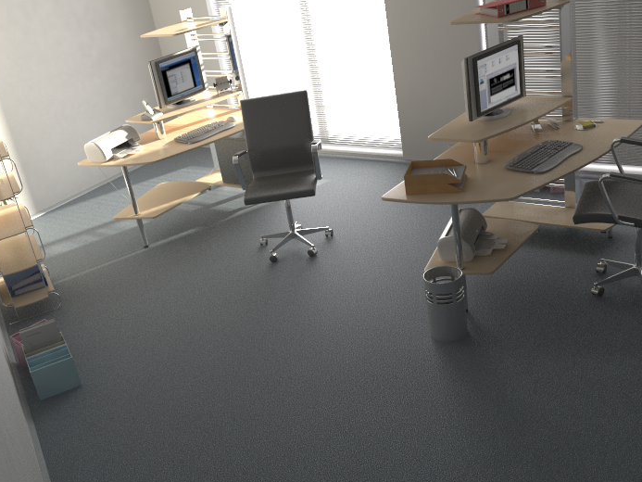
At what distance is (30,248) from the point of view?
5.76 m

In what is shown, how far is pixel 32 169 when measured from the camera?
24.6ft

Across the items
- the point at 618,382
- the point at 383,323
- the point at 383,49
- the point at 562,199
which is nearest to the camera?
the point at 618,382

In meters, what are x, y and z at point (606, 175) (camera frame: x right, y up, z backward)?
(1.45, 0.33, -4.26)

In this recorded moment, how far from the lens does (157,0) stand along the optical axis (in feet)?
27.1

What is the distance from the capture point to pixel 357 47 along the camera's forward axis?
23.4ft

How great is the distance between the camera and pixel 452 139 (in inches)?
190

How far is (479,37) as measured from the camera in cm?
637

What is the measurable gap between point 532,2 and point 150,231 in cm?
349

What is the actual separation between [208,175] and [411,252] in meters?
2.50

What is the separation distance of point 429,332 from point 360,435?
95cm

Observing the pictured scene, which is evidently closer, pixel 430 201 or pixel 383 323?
pixel 430 201

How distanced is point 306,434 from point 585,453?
50.3 inches

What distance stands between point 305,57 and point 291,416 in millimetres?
4261

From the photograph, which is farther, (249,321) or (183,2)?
(183,2)

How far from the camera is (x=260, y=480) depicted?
3.70 meters

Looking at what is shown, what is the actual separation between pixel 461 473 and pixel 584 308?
4.93 ft

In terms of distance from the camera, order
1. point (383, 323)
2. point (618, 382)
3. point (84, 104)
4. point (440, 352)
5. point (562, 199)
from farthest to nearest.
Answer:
point (84, 104), point (562, 199), point (383, 323), point (440, 352), point (618, 382)

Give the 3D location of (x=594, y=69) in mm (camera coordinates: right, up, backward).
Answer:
(1946, 1216, -6002)

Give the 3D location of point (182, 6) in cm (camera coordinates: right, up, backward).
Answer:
(-136, 229, -808)

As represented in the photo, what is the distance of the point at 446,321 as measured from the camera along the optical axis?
445 centimetres

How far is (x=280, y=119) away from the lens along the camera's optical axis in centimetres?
586

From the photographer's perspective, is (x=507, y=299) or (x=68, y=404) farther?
(x=507, y=299)
